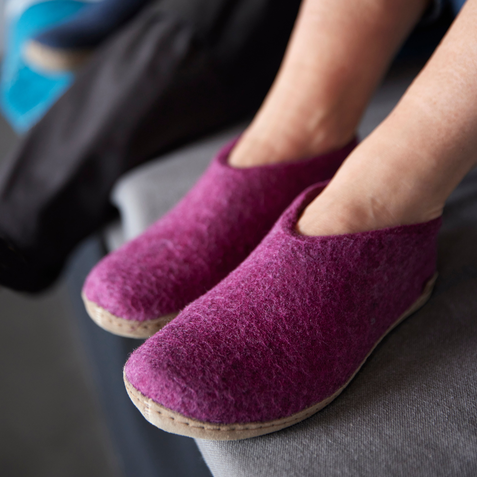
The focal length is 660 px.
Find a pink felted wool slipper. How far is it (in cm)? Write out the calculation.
Location: (281, 329)
Edge pixels: (145, 415), (439, 226)
Size in the image = √((439 − 145)² + (415 − 226)²) = 350 px
Physical size ≈ 22.9 cm
Depth = focal length × physical size / size in the image = 660 × 22.9 / 350 = 43.2 cm
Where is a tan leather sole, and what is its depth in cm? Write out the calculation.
Location: (247, 428)
Edge pixels: (161, 428), (430, 292)
Size in the image = √((430 − 161)² + (428 − 292)²) = 301 px
Physical size ≈ 18.7 cm
Depth = focal length × physical size / size in the image = 660 × 18.7 / 301 = 41.0 cm
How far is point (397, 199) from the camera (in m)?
0.469
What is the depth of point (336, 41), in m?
0.566
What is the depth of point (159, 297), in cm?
49.7
